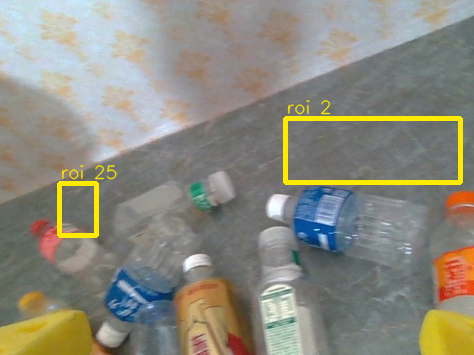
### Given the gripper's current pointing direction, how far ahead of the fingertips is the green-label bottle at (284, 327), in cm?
13.3 centimetres.

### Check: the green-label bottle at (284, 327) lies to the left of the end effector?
No.

